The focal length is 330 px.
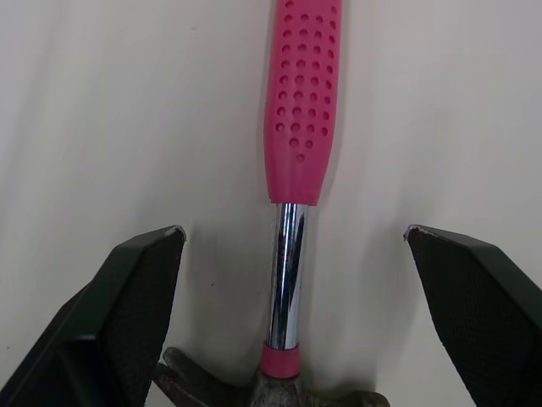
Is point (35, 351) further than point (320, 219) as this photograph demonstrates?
No

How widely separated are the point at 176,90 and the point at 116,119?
0.022m

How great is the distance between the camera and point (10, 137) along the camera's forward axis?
4.18 inches

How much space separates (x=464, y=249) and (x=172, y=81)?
0.098 m

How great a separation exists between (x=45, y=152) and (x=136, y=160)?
0.030 meters

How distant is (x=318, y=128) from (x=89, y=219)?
7.8 centimetres

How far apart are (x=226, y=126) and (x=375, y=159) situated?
0.050 meters

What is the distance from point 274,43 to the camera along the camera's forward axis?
102 millimetres

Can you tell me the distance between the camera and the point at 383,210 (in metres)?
0.109

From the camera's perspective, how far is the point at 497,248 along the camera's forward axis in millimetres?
72

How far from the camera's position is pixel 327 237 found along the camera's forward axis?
108 millimetres

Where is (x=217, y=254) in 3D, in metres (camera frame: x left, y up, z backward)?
(0.018, -0.015, -0.106)

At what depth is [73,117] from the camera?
107mm

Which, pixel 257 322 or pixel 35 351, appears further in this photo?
pixel 257 322

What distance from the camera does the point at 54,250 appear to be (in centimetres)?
10.5

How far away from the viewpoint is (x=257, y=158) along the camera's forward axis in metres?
0.108

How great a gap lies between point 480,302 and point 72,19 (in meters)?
0.143

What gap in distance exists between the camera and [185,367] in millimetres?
101

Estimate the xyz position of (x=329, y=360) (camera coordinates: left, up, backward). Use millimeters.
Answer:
(-18, -49, -107)

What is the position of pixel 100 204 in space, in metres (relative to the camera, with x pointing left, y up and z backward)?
(0.056, 0.001, -0.106)
